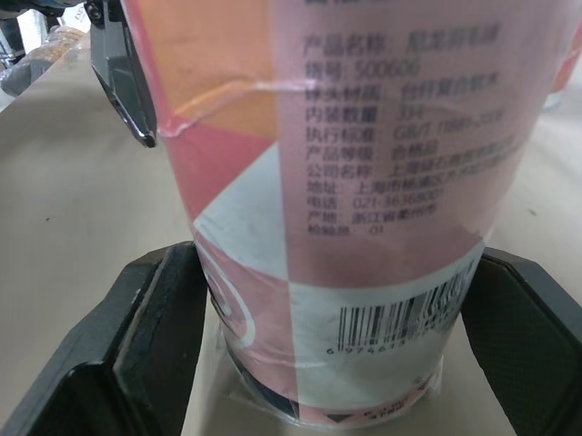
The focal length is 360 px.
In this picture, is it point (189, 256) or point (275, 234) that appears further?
point (189, 256)

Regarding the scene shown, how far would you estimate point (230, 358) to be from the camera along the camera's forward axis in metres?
0.095

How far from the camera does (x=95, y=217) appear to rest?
13.6 cm

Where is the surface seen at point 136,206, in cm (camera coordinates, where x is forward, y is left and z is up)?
(14.2, 6.2, 0.5)

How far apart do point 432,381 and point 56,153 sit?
0.632ft

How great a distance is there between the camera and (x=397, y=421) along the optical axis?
0.081 meters

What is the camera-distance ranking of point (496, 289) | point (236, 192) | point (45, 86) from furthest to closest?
point (45, 86)
point (496, 289)
point (236, 192)

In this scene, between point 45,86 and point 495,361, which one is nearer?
point 495,361

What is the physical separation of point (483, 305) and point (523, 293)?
1.3cm

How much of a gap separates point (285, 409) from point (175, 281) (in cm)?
3.9

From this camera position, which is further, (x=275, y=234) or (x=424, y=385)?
(x=424, y=385)

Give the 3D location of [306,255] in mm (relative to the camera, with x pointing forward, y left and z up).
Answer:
(53, -2, -5)

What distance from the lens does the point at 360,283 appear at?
55 mm

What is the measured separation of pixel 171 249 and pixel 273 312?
0.029 meters

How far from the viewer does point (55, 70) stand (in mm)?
305

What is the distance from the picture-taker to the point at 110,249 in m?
0.123

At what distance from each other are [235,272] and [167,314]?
16 millimetres

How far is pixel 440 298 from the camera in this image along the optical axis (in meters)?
0.062

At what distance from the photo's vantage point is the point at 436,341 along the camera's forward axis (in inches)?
2.75

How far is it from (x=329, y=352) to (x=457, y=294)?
0.085 ft

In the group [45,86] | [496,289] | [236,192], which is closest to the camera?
[236,192]

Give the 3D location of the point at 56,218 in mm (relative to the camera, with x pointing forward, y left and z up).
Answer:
(135, 91, 0)

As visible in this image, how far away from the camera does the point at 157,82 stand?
0.053 meters
